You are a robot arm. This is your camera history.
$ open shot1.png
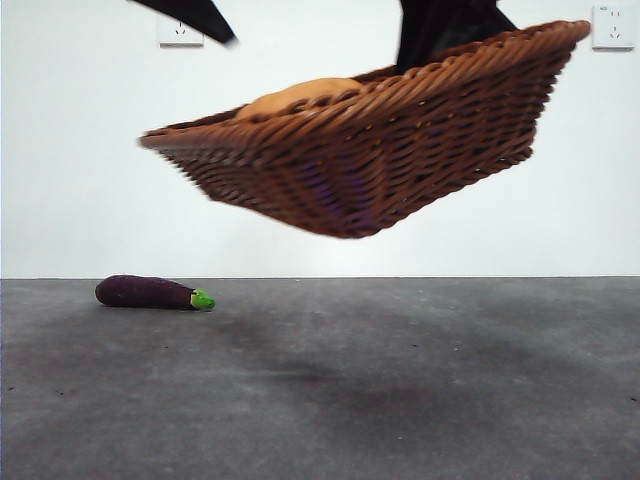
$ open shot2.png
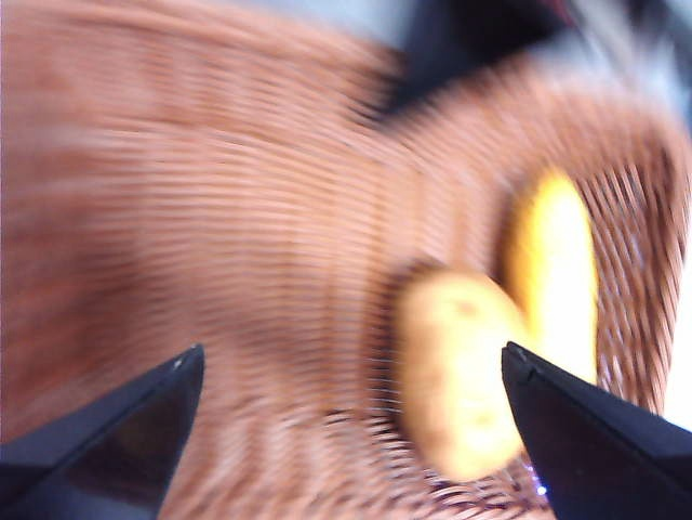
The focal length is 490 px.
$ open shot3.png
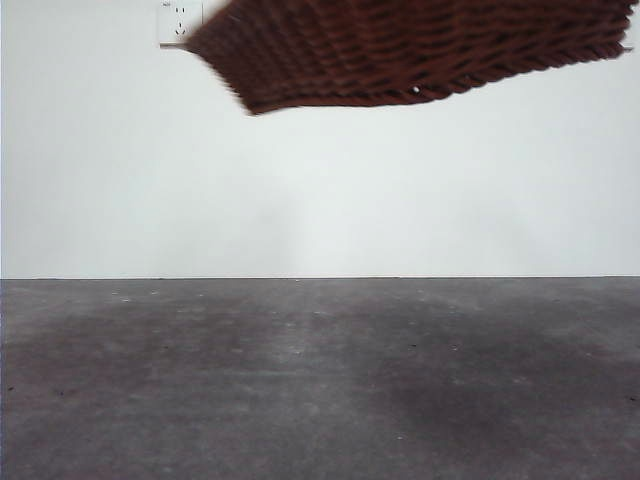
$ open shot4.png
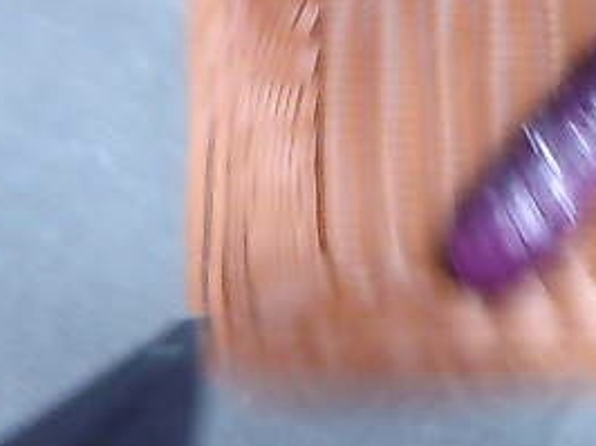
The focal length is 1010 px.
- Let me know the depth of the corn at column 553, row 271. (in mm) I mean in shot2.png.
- ~229 mm.
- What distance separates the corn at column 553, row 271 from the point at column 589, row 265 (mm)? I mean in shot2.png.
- ~19 mm.
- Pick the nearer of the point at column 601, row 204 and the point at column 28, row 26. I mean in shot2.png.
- The point at column 28, row 26.
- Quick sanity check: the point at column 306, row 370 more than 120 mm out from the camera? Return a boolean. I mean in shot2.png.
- True
